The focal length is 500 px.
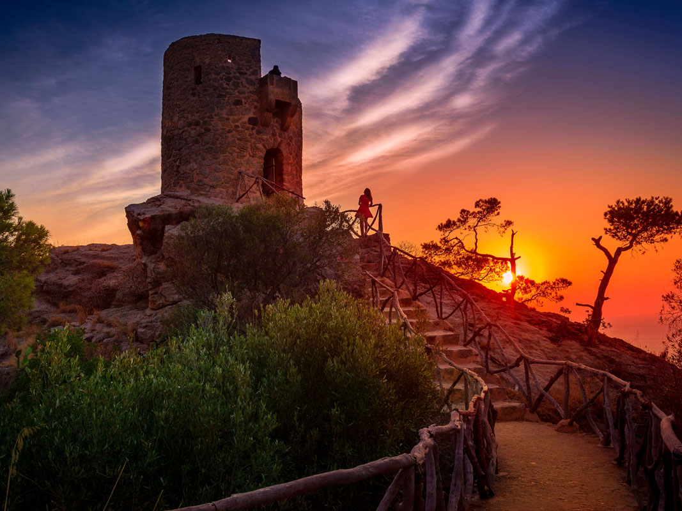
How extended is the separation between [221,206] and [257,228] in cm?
145

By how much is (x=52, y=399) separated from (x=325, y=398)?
2.68 metres

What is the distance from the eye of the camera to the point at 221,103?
57.4 feet

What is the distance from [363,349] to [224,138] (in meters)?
13.4

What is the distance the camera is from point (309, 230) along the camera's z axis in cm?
1205

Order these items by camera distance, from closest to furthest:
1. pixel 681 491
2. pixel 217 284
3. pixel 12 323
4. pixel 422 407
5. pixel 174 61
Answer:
1. pixel 681 491
2. pixel 422 407
3. pixel 217 284
4. pixel 12 323
5. pixel 174 61

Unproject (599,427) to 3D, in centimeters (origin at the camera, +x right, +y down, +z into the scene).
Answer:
(415, 277, 806)

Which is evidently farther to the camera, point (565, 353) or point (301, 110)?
point (301, 110)

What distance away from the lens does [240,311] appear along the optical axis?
426 inches

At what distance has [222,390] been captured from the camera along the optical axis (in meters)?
5.26

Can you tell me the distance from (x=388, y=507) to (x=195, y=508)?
159 cm

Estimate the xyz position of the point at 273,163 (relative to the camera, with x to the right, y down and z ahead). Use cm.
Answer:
(-255, -349, 1912)

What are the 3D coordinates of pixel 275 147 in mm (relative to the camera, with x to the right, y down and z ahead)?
(-2406, -3938, 18367)

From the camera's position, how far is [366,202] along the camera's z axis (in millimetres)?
16372

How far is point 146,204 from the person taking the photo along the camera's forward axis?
15301mm

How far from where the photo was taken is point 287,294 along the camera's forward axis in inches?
438

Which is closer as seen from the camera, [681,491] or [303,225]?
[681,491]

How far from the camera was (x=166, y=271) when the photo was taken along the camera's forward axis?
12.1 m

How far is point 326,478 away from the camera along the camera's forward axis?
332cm

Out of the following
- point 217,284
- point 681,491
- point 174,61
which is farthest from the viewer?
point 174,61

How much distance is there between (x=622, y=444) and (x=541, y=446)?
109 cm

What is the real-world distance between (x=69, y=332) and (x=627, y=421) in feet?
32.1

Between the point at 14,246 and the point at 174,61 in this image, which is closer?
the point at 14,246
